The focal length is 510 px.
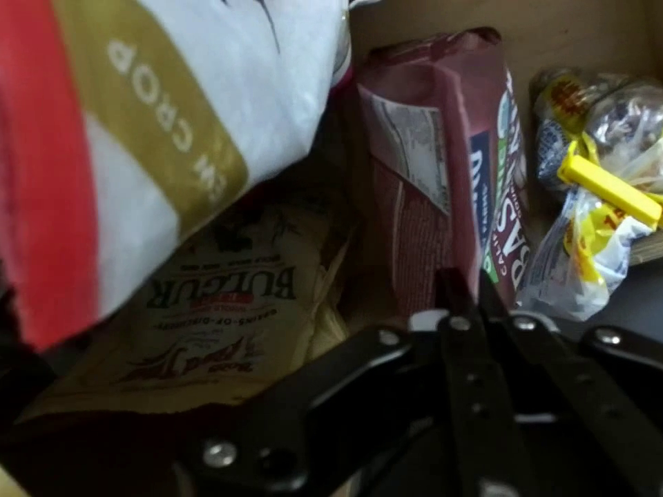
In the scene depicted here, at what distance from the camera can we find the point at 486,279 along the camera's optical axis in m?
0.153

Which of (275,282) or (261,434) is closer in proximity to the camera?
(261,434)

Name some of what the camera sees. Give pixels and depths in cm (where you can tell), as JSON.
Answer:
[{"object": "rice bag", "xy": [445, 165], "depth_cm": 15.9}, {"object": "clear bag", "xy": [653, 137]}, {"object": "yellow clip", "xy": [612, 192], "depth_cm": 23.8}, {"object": "tan bulgur bag", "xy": [225, 304], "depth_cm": 28.0}]

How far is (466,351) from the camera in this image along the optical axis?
11.0 centimetres

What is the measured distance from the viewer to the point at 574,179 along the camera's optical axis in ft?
0.805

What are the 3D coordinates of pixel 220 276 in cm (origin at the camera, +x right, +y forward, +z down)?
(-6.3, 29.7, 1.6)

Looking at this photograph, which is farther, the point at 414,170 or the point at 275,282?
the point at 275,282

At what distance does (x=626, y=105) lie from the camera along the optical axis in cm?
25.1

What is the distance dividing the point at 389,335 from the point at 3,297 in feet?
1.056

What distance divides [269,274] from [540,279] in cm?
14.7

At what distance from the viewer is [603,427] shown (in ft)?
0.263

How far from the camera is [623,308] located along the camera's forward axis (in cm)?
26.3

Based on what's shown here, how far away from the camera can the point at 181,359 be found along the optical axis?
26.0 cm

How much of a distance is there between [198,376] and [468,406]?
7.11 inches

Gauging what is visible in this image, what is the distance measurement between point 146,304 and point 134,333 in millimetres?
19

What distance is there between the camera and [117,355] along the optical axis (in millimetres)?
277

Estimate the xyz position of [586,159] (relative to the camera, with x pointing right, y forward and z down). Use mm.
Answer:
(134, 257, -47)

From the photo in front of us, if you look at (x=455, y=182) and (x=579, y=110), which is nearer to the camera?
(x=455, y=182)
